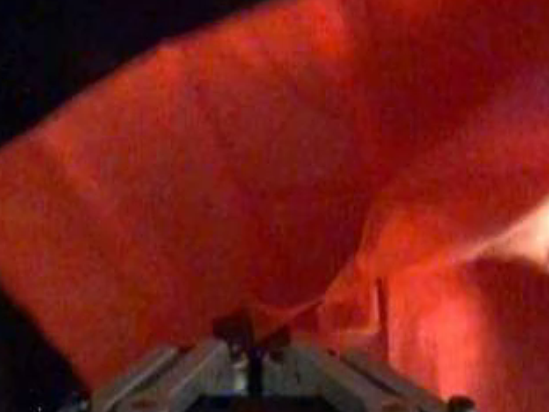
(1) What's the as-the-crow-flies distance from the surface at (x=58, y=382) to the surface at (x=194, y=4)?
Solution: Looks like 0.294 metres.
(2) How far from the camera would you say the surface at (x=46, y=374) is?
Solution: I'd say 0.541 metres.
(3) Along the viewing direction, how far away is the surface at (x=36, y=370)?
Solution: The surface at (x=36, y=370) sits about 0.543 metres away.
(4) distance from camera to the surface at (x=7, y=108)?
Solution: Roughly 0.586 metres.
